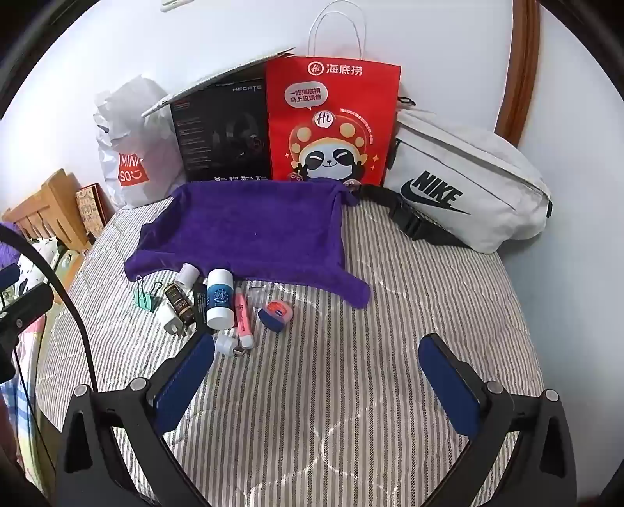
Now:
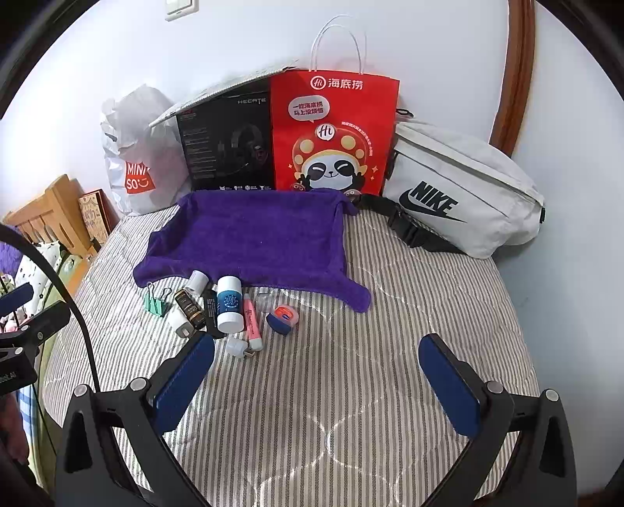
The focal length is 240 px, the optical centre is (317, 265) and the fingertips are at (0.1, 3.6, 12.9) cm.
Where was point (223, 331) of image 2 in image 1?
[213, 327]
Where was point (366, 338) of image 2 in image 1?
[364, 336]
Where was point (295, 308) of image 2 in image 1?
[290, 304]
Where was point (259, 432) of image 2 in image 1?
[249, 435]
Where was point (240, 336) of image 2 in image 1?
[231, 333]
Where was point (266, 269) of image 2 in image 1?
[260, 262]
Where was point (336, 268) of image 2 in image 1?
[334, 262]
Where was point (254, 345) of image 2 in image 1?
[244, 342]
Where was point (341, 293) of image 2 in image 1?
[338, 288]
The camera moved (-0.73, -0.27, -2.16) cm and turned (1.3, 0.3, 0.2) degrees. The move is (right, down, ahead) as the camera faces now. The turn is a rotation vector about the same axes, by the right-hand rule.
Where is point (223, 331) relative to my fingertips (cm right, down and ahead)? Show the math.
Match in image 1: (213, 327)
Lens distortion: too large to triangulate
Estimated depth ≈ 29.7 cm
Right of the camera ≈ -12.6 cm
Down from the camera ≈ 8.9 cm
Offset = (right, down, depth) − fingertips = (-12.6, 8.9, 29.7) − (0.1, 3.6, 12.9) = (-12.7, 5.3, 16.8) cm
If I closed now, would that point be between the fingertips? no
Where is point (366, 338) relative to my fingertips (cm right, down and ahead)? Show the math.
Match in image 1: (364, 336)
Lens distortion: small
Without the rotation = (364, 336) rotated by (-1.3, -0.3, -0.2) degrees = (363, 342)
Disparity in y = 342 − 338 = 4 px, too small to triangulate
Estimated depth ≈ 30.5 cm
Right of the camera ≈ 6.5 cm
Down from the camera ≈ 9.8 cm
Offset = (right, down, depth) − fingertips = (6.5, 9.8, 30.5) − (0.1, 3.6, 12.9) = (6.4, 6.2, 17.6) cm
If I closed now, would that point be between the fingertips? no
